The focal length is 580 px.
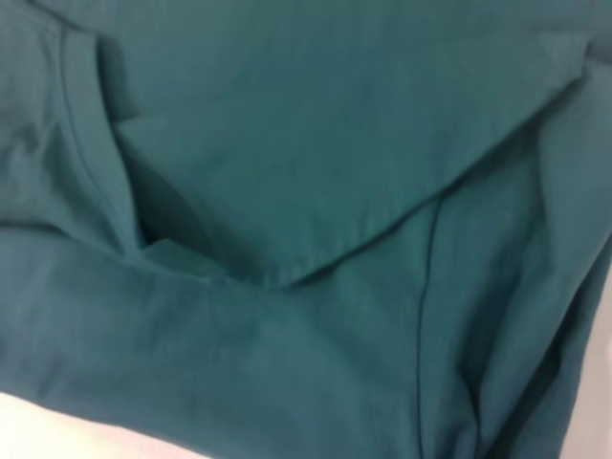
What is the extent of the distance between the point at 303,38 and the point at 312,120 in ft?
0.14

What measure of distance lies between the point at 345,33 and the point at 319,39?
0.01m

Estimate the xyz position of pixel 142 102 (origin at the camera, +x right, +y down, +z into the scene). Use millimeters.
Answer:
(-91, -70, 313)

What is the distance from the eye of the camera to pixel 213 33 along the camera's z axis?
0.30 metres

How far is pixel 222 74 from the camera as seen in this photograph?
0.979ft

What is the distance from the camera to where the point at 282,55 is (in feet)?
0.95

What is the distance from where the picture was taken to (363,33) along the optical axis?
0.28 metres

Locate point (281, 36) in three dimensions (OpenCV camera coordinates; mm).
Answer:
(-15, -97, 289)

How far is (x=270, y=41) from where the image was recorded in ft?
0.95

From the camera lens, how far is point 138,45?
0.32 meters

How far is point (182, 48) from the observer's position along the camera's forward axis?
310mm

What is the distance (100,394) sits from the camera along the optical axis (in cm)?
27.1

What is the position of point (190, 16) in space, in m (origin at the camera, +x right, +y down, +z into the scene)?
(-0.064, -0.115, 0.310)

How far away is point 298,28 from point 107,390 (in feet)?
0.64

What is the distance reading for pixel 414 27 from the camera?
0.27m
